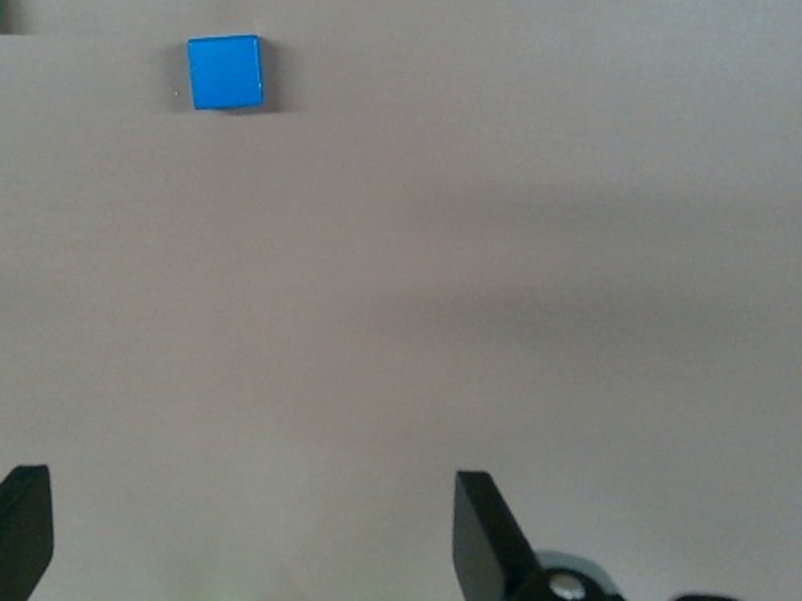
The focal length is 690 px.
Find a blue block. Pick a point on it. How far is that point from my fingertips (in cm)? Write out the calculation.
Where the fingertips would meet: pixel (260, 486), depth ≈ 16.4 cm
Blue block: pixel (226, 73), depth ≈ 49.0 cm
Forward = object depth - fingertip depth = 49.0 - 16.4 = 32.6 cm
Right of the fingertips ≈ -4.6 cm
Down from the fingertips ≈ -17.6 cm
Distance = sqrt(forward^2 + right^2 + down^2) = sqrt(32.6^2 + (-4.6)^2 + (-17.6)^2) = 37.3 cm
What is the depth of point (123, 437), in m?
0.626
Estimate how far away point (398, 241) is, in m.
0.577
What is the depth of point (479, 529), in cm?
12.5
